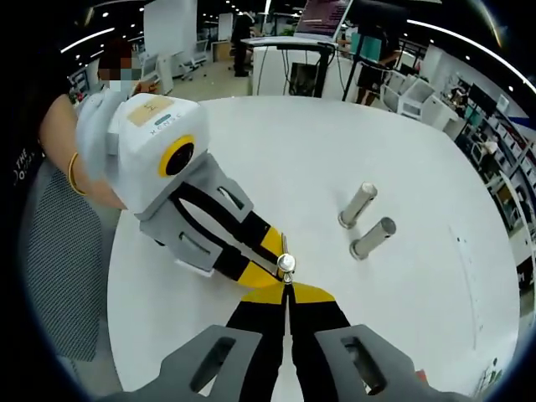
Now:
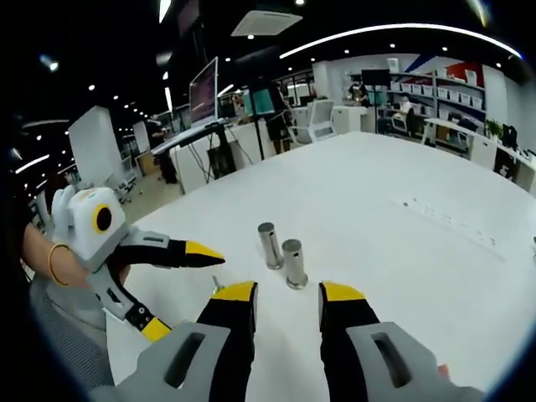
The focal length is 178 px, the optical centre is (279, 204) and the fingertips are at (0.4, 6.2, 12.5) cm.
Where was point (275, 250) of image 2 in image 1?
[359, 213]
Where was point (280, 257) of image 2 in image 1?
[356, 220]
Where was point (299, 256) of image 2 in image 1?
[387, 239]
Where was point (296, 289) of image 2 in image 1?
[355, 259]
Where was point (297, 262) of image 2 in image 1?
[380, 242]
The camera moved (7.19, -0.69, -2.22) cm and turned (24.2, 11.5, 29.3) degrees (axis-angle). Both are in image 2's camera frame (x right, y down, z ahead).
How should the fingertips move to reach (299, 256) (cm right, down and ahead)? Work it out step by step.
Same point in image 1: (387, 239)
Lens distortion: too large to triangulate
Depth by eye ≈ 16.8 cm
Right of the camera ≈ 2.0 cm
Down from the camera ≈ 5.1 cm
From the fingertips = (right, down, depth) − fingertips = (2.0, 5.1, 16.8) − (0.4, 6.2, 12.5) = (1.6, -1.1, 4.3) cm
Between the fingers? no
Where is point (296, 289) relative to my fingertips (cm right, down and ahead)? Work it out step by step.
Same point in image 1: (355, 259)
Lens distortion: too large to triangulate
Depth by eye ≈ 19.2 cm
Right of the camera ≈ 2.1 cm
Down from the camera ≈ 10.1 cm
From the fingertips = (right, down, depth) − fingertips = (2.1, 10.1, 19.2) − (0.4, 6.2, 12.5) = (1.7, 3.9, 6.7) cm
Between the fingers? no
